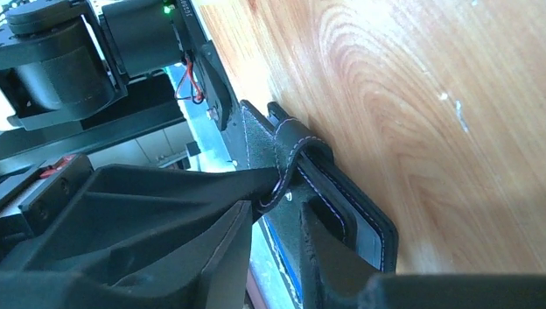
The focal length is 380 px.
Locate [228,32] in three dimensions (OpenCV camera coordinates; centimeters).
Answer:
(-2.7, -7.6, 23.7)

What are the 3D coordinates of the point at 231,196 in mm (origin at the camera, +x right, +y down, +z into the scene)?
(-17, 17, 155)

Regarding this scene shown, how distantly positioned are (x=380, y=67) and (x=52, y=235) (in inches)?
4.43

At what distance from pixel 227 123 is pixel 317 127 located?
0.195 metres

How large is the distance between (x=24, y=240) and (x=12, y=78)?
0.704 feet

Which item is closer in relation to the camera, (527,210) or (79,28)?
(527,210)

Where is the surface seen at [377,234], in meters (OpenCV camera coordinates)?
(0.034, 0.026, 0.120)

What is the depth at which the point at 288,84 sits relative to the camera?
16.9 centimetres

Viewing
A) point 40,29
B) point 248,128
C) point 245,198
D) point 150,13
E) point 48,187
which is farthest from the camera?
point 150,13

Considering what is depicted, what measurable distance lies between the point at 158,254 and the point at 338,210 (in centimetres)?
6.2

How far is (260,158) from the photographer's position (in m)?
0.186

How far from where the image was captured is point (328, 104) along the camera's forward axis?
0.138 metres

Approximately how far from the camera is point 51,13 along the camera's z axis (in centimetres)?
27.9

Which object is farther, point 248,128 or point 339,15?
point 248,128

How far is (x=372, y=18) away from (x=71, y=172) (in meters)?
0.127

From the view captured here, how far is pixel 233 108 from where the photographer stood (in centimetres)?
30.9

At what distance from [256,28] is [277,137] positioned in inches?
2.39

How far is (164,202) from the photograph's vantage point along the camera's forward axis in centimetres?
15.2

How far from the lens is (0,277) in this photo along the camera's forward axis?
0.035 metres

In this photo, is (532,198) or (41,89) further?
(41,89)

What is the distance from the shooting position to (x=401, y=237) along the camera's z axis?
12.1 cm

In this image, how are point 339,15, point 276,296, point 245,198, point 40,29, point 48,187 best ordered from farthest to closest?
point 276,296 → point 40,29 → point 245,198 → point 48,187 → point 339,15

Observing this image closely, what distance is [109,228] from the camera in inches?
5.84
